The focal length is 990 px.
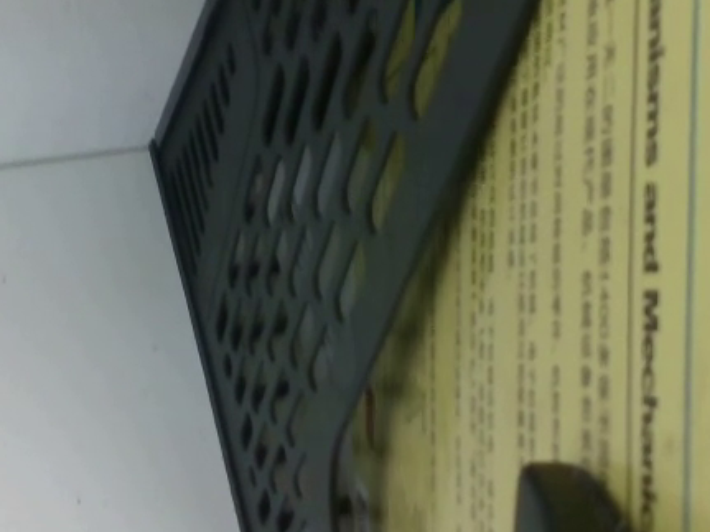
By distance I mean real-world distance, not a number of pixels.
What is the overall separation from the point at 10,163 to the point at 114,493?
13.0 cm

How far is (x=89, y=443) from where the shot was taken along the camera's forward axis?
1.142ft

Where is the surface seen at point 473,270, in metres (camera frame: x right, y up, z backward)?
(0.016, -0.001, -0.138)

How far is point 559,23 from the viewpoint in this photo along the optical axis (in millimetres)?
114

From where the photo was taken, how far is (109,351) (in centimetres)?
36.1

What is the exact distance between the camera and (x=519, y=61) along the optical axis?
0.12 meters

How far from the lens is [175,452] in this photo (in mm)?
358

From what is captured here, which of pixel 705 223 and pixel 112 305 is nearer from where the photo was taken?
pixel 705 223

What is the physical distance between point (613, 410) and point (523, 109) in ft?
0.13

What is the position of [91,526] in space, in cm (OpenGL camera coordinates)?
(-9.1, -9.1, -34.0)

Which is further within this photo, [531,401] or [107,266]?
[107,266]

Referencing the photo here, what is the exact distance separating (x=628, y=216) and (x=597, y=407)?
2.0cm

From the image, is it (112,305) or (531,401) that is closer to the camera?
(531,401)

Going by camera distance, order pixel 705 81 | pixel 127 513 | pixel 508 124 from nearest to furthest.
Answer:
pixel 705 81 < pixel 508 124 < pixel 127 513

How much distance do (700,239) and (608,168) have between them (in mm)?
16

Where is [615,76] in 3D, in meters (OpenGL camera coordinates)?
(0.026, 0.019, -0.102)

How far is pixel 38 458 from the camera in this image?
0.34 meters

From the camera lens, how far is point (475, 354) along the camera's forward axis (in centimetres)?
13.6

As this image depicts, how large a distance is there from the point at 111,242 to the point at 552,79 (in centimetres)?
28.4

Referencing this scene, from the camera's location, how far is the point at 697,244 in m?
0.09

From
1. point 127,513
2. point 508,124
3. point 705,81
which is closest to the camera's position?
point 705,81

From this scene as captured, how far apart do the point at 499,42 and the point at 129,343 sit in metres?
0.27

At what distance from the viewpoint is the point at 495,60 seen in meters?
0.12
